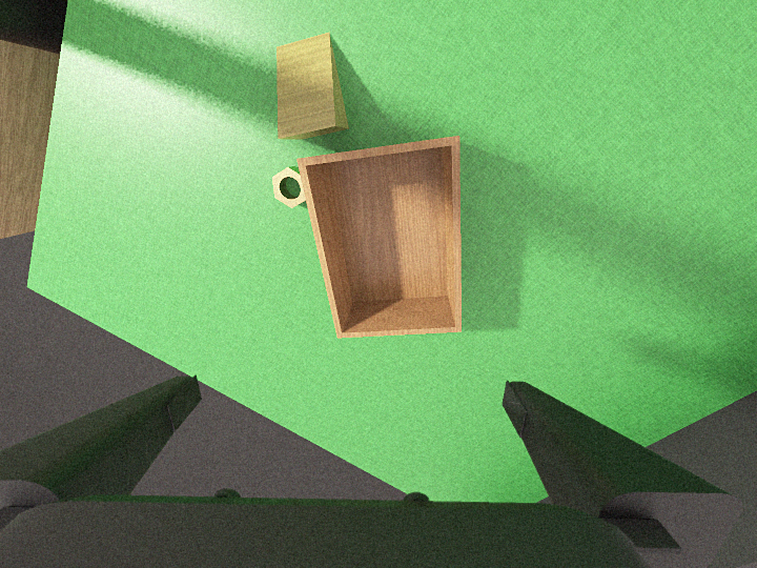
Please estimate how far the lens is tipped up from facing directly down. roughly 26 deg
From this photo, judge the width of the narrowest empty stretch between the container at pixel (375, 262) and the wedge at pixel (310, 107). roughly 1.9 cm
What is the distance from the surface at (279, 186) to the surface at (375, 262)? roughly 14.3 cm
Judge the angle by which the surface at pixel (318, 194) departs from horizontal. roughly 90 deg
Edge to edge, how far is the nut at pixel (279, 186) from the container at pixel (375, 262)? roughly 1.6 cm
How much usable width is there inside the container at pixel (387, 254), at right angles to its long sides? roughly 12.8 cm
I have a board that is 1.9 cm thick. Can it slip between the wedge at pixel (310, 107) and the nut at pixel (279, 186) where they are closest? yes
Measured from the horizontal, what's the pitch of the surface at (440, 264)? roughly 0 deg
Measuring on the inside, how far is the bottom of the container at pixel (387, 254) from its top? roughly 7.3 cm
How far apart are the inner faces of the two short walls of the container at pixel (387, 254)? roughly 18.0 cm
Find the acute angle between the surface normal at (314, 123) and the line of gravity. roughly 37 deg
